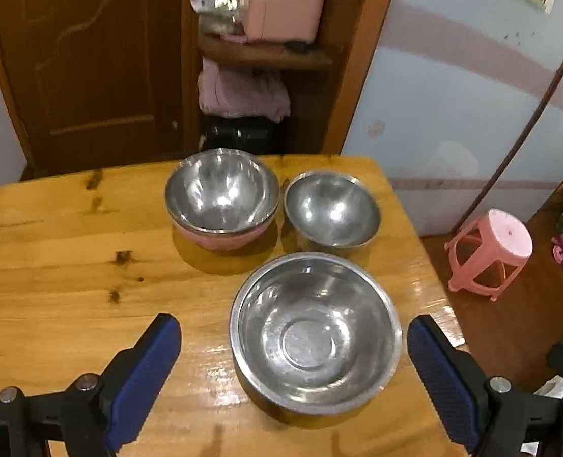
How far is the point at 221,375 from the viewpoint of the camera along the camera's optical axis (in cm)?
26.2

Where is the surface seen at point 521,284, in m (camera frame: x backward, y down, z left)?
(-1.179, 0.267, -1.163)

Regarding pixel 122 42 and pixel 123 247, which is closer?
pixel 123 247

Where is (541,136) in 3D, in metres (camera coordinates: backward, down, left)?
(-0.860, -0.365, -1.000)

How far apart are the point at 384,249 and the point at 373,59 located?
435 millimetres

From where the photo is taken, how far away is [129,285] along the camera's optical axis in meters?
0.303

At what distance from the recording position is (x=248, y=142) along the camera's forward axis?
93.6cm

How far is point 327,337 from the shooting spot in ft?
0.968

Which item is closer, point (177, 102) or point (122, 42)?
point (122, 42)

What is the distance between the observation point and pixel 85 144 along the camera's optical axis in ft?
4.016

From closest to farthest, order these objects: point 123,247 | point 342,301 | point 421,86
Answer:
point 342,301 → point 123,247 → point 421,86

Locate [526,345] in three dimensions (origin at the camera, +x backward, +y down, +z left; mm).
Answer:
(-978, 504, -1061)

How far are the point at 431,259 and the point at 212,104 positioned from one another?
102.8 centimetres

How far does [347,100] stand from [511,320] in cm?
117.3

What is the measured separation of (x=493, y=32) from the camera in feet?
1.696

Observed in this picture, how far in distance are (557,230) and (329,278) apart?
7.080 ft

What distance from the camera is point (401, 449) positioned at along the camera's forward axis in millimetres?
231

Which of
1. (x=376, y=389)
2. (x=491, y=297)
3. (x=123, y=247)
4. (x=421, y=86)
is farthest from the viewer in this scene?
(x=491, y=297)

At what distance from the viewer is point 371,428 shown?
0.802 ft

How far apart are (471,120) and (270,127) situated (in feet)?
2.035

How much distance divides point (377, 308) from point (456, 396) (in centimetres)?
21.2

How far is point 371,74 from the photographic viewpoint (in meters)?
0.605
